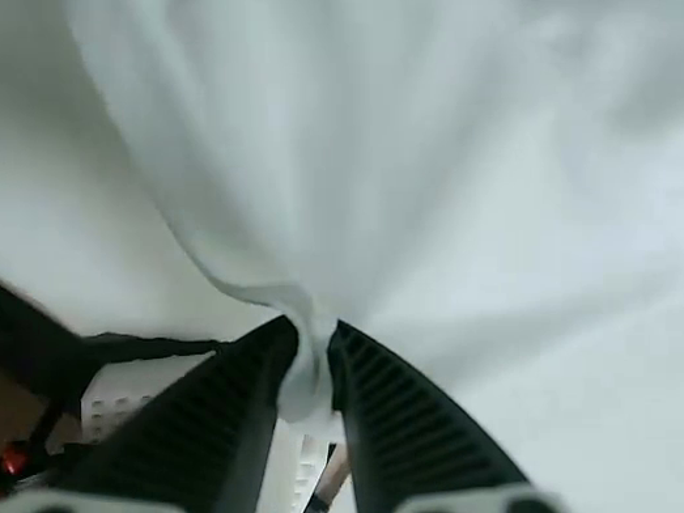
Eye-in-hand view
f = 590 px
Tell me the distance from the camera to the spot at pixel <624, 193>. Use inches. That's 6.6 in.
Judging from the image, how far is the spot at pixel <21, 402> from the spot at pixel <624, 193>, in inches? Estimated: 9.2 in.
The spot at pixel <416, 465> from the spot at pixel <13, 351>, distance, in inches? About 7.6 in, straight-line.
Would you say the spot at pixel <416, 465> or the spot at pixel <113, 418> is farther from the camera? It would be the spot at pixel <113, 418>.
